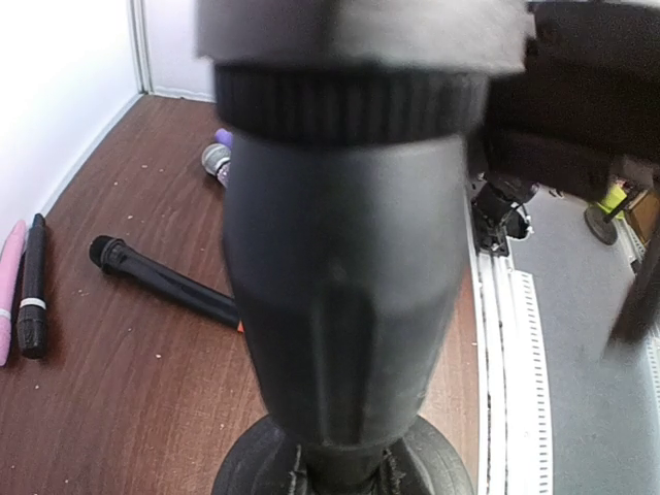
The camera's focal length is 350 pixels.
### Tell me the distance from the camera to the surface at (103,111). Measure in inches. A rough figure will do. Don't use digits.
twenty-two inches

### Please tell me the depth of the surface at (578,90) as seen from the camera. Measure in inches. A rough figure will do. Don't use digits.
three inches

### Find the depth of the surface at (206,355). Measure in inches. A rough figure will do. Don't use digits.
fifteen inches

